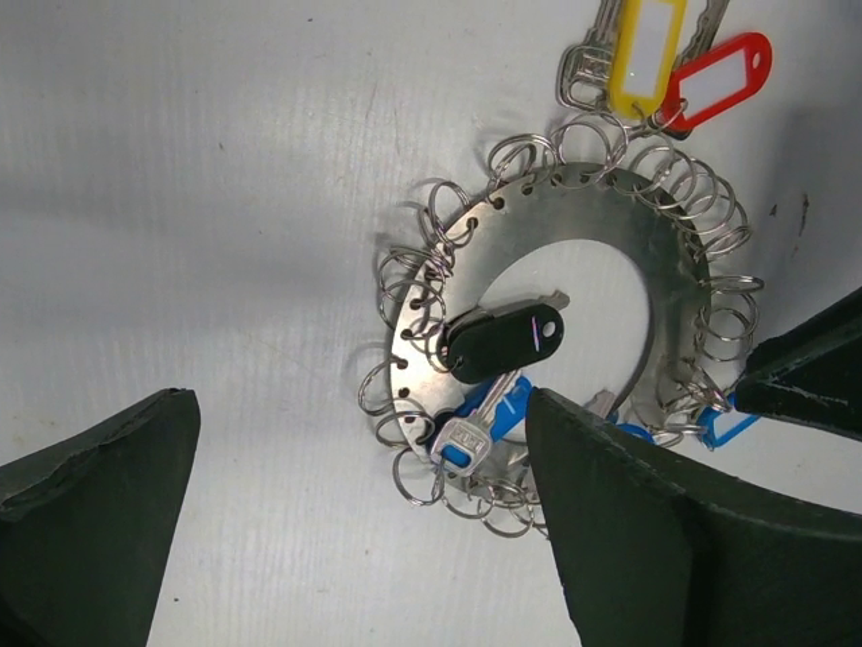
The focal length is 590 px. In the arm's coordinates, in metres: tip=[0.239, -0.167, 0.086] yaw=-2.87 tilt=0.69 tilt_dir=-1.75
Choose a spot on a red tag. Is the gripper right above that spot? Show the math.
Red tag: at (719, 80)
Going straight down, the gripper lands at: (304, 343)
Gap right in the image ~ 0.150 m
Gap up in the image ~ 0.089 m
Image right, in the arm's axes = (cos(yaw), sin(yaw)) = (cos(-2.87), sin(-2.87)) = (-0.963, -0.268)
Image up, in the arm's axes = (-sin(yaw), cos(yaw)) = (0.268, -0.963)
Move = gap right * image right + gap up * image up = 0.150 * (-0.963, -0.268) + 0.089 * (0.268, -0.963) = (-0.121, -0.126) m
Goal = tip + move = (0.239, -0.167) + (-0.121, -0.126) = (0.118, -0.293) m
Length of the move = sqrt((-0.121)**2 + (-0.126)**2) = 0.175 m
Lined up (within 0.02 m)? 0.175 >= 0.02, so no
